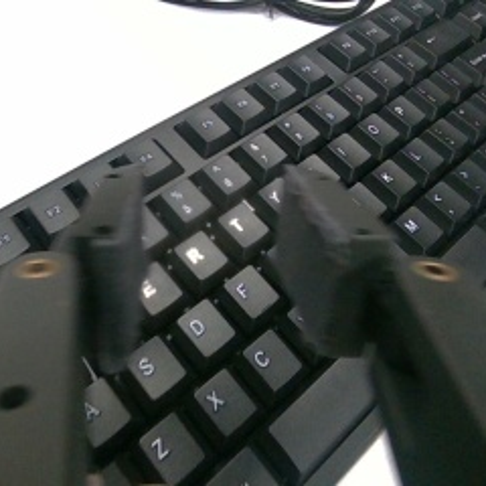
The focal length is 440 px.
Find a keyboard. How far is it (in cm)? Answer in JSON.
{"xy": [440, 106], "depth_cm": 18.9}
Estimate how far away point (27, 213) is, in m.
0.14
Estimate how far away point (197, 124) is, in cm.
16.9
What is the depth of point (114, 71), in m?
0.21
